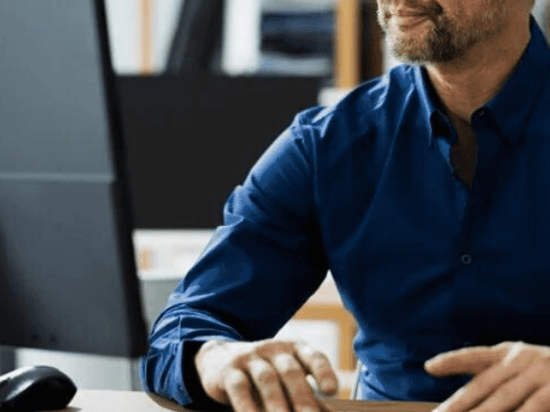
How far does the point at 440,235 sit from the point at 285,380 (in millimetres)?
491

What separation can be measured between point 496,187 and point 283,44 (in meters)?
3.18

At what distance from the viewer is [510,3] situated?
1.89m

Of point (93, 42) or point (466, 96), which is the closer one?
point (93, 42)

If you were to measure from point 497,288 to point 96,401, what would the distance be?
504 mm

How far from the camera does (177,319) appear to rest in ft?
5.34

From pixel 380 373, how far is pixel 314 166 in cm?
27

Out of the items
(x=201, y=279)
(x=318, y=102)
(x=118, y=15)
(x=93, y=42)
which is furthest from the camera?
(x=118, y=15)

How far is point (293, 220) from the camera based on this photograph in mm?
1826

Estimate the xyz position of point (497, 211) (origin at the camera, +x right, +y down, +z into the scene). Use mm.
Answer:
(266, 6, 1776)

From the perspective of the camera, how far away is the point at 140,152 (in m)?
3.38

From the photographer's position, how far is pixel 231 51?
16.0 ft

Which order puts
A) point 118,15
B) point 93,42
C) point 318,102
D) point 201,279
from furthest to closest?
1. point 118,15
2. point 318,102
3. point 201,279
4. point 93,42

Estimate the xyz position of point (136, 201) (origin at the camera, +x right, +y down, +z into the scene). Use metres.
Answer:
(-0.32, -0.01, 3.41)

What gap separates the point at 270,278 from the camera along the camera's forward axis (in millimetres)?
1784

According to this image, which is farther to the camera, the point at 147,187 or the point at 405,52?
the point at 147,187

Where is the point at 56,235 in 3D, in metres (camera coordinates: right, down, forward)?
(-0.18, 0.02, 1.25)

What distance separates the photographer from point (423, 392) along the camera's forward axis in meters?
1.80

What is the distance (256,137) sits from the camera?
3.34 m

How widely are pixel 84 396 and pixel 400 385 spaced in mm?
418

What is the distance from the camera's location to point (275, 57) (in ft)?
16.1

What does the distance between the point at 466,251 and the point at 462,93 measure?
235 mm

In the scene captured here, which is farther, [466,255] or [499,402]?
[466,255]
